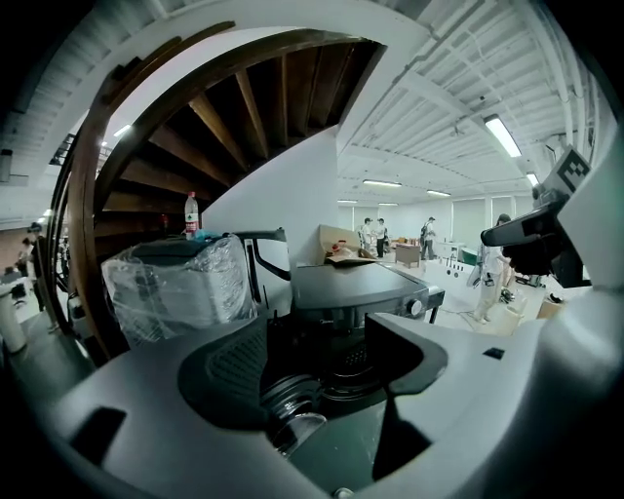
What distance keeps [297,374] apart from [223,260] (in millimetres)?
503

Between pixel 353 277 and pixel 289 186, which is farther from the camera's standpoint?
pixel 289 186

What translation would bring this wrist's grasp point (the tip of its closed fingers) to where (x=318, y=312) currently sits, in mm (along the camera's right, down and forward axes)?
(9, 170, 374)

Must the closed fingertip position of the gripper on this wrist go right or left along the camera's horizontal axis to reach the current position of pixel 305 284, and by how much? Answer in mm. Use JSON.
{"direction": "left", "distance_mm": 46}

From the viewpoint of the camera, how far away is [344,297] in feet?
1.799

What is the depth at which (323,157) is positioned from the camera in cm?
173.6

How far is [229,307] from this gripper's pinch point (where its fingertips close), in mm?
583

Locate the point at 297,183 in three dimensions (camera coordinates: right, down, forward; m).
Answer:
(-0.193, -0.790, 1.730)

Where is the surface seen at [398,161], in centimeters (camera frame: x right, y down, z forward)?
(174.8, -178.7, 255.1)

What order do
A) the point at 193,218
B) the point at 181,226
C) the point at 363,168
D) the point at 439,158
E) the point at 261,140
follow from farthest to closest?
the point at 363,168
the point at 439,158
the point at 181,226
the point at 261,140
the point at 193,218

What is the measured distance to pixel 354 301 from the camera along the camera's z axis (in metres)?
0.514

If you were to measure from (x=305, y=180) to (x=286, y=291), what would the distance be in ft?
4.347

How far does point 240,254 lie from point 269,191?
117.5cm

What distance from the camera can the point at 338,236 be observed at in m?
1.852

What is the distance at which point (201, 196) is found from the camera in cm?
126.8

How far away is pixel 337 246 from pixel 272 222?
2.886ft

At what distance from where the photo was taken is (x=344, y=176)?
400.9cm

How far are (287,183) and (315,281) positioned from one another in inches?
54.88

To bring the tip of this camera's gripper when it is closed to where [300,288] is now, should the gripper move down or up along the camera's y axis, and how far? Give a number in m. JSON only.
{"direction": "down", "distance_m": 0.133}

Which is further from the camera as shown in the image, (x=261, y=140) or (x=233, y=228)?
(x=233, y=228)

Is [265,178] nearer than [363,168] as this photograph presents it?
Yes

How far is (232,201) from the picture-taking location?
1.606 meters

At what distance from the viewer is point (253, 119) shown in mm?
828

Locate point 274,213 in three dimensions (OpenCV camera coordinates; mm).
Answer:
(-475, -412, 1742)

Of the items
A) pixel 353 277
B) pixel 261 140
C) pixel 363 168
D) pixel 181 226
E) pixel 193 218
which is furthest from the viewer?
pixel 363 168

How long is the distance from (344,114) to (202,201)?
1.912 m

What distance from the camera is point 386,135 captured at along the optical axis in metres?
1.922
